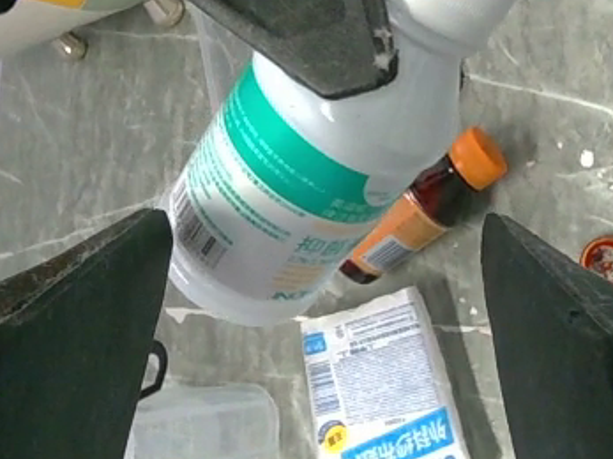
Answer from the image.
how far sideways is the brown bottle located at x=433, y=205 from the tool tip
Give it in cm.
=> right: 3.7 cm
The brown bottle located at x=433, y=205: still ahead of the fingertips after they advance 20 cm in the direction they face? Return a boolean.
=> false
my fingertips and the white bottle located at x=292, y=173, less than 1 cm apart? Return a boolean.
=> false
